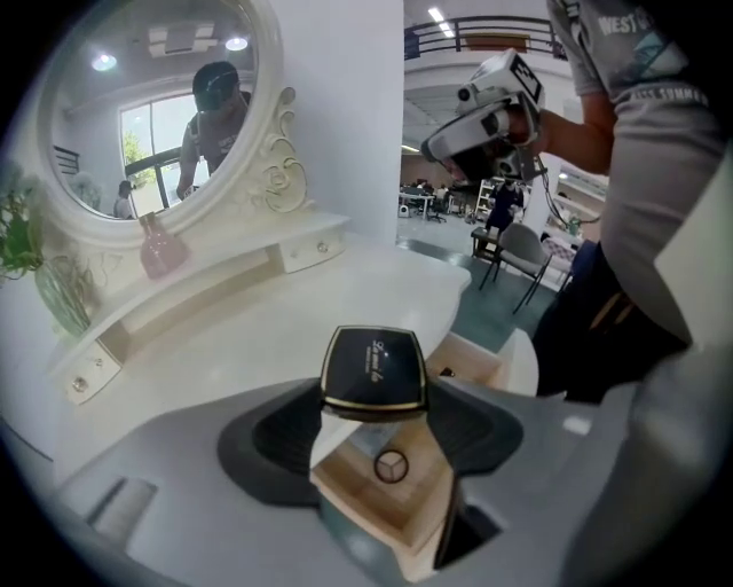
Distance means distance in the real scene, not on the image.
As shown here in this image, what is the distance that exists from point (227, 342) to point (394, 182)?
2.932 feet

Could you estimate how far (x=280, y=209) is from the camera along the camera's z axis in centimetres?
36.9

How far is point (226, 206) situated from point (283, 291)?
0.748ft

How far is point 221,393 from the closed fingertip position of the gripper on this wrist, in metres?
0.193

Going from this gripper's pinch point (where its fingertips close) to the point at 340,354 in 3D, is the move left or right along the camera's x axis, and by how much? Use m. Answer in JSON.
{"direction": "left", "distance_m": 0.024}

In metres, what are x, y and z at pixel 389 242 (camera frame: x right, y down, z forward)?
(0.123, -0.305, 0.934)

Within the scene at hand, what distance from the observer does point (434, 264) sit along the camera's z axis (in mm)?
410

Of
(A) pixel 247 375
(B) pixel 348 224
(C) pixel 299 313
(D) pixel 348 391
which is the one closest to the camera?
(D) pixel 348 391

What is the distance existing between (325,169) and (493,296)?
70.60 inches

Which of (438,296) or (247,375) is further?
(438,296)

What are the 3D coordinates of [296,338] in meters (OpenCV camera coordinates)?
(-0.100, 0.058, 0.226)

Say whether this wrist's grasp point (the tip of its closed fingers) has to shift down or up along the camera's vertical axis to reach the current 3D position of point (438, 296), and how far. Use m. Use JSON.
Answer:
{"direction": "up", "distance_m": 0.054}

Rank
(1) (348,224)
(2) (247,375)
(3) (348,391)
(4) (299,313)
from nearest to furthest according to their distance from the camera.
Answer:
(3) (348,391)
(2) (247,375)
(4) (299,313)
(1) (348,224)

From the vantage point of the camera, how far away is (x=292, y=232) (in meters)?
0.320

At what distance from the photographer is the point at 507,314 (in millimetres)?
1299

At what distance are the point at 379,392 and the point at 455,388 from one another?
38 mm

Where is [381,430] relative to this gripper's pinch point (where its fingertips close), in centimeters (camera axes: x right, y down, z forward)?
(1.5, 16.5, 12.9)

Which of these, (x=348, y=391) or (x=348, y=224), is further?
(x=348, y=224)

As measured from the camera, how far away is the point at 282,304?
0.280 metres

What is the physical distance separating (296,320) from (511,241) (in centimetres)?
166.6

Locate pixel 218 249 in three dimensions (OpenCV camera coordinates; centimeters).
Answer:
(-28.1, -8.9, 25.7)

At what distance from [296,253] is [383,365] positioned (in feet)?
1.070

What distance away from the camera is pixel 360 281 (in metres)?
0.344

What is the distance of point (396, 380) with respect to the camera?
0.290 ft

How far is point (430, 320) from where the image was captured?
0.858 feet

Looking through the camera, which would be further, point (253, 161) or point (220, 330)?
point (253, 161)

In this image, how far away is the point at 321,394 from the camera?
0.270 feet
